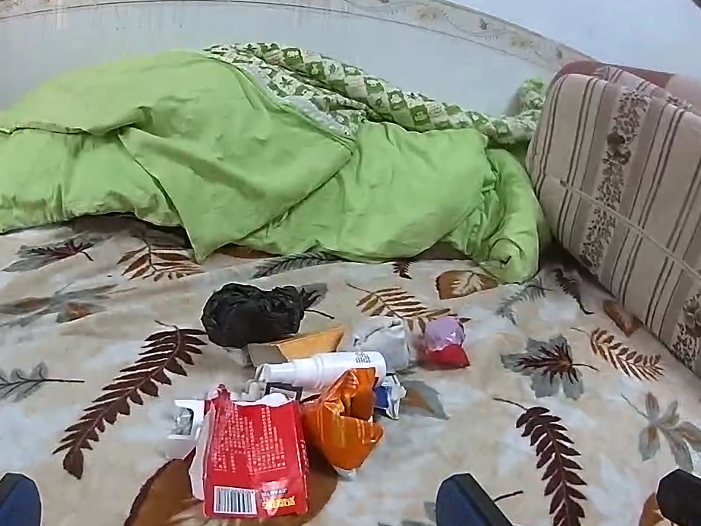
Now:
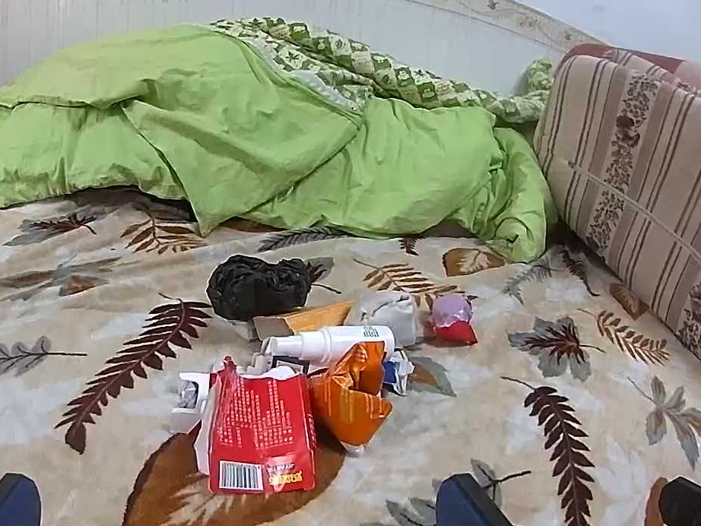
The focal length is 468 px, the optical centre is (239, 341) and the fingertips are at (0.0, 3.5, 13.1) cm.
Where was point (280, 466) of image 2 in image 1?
[273, 491]
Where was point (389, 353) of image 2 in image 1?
[381, 378]
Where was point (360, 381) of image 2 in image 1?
[351, 408]
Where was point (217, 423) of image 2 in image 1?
[212, 449]
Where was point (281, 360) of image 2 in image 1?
[274, 387]
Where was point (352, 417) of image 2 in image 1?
[344, 442]
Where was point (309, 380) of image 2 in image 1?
[301, 406]
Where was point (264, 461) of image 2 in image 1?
[258, 485]
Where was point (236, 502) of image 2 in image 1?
out of view
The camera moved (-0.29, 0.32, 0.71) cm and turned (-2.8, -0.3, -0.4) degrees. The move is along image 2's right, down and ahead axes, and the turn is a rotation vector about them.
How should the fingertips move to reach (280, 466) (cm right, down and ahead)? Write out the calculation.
Match in image 1: (273, 491)
Lens distortion: small
Corrected for the turn = (273, 491) rotated by (2.8, 0.3, 0.4) degrees = (274, 466)
Disparity in x = 274 - 280 = -6 px, too small to triangulate
Depth by eye ≈ 28.8 cm
Right of the camera ≈ 2.6 cm
Down from the camera ≈ 7.9 cm
Offset = (right, down, depth) - fingertips = (2.6, 7.9, 28.8) - (0.0, 3.5, 13.1) = (2.6, 4.4, 15.7) cm
If I closed now, would that point be between the fingertips? no
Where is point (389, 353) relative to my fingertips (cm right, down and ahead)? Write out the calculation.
Match in image 1: (381, 378)
Lens distortion: small
Corrected for the turn = (381, 378) rotated by (2.8, 0.3, 0.4) degrees = (383, 356)
Disparity in x = 383 - 389 = -6 px, too small to triangulate
Depth by eye ≈ 36.2 cm
Right of the camera ≈ 12.0 cm
Down from the camera ≈ 1.0 cm
Offset = (right, down, depth) - fingertips = (12.0, 1.0, 36.2) - (0.0, 3.5, 13.1) = (12.0, -2.5, 23.1) cm
If I closed now, would that point be between the fingertips? no
